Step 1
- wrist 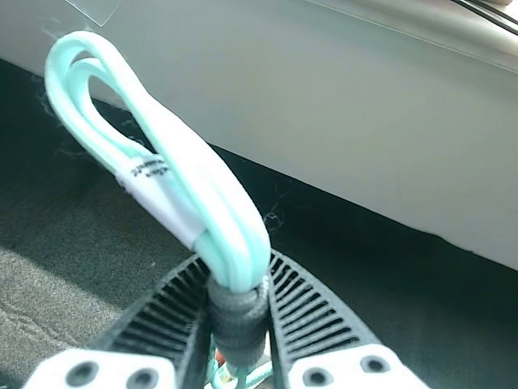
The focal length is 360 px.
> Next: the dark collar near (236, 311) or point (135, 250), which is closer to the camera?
dark collar near (236, 311)
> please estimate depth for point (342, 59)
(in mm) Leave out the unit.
354
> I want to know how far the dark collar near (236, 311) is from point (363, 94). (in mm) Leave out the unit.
318
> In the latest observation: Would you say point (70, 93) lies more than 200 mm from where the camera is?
no
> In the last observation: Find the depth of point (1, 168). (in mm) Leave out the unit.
482
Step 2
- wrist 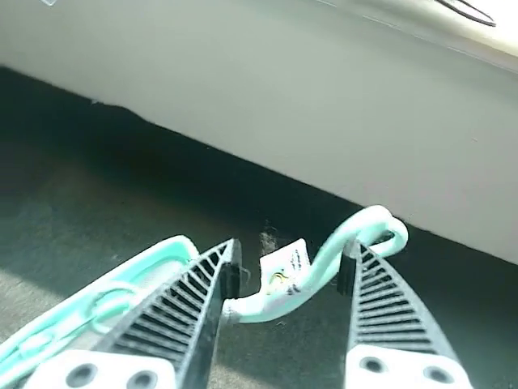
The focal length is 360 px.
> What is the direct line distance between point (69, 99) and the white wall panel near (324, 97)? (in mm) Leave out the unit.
402
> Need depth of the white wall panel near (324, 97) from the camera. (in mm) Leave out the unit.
375
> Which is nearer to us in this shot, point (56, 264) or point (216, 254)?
point (216, 254)
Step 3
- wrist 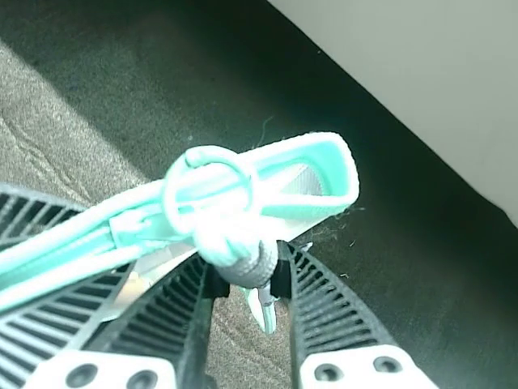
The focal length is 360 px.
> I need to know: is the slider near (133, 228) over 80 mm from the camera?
yes
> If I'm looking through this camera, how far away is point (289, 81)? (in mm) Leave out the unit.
411
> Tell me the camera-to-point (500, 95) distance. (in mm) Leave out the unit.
318
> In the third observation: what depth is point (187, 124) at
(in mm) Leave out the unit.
356
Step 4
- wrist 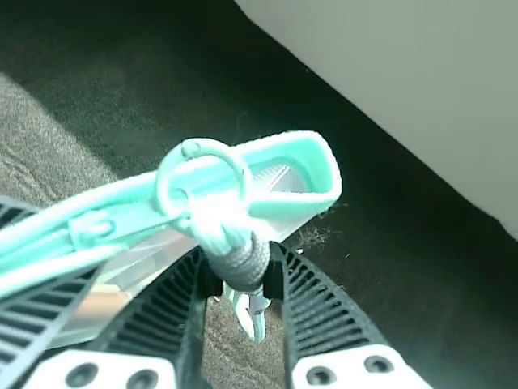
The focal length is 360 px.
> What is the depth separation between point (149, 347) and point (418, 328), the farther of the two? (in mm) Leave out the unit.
249
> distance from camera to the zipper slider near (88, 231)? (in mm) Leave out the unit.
109
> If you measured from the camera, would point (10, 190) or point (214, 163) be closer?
point (214, 163)
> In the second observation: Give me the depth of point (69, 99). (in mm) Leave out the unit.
554
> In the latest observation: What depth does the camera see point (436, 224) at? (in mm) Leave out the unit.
390
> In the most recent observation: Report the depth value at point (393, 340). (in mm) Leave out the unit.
322
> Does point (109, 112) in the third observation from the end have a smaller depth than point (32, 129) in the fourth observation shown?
no
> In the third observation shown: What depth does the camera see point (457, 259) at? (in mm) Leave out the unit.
371
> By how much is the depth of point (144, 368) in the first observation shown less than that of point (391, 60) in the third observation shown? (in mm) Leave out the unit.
290
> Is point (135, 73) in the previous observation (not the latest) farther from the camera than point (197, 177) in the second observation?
no
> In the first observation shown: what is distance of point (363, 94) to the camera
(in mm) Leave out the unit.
369
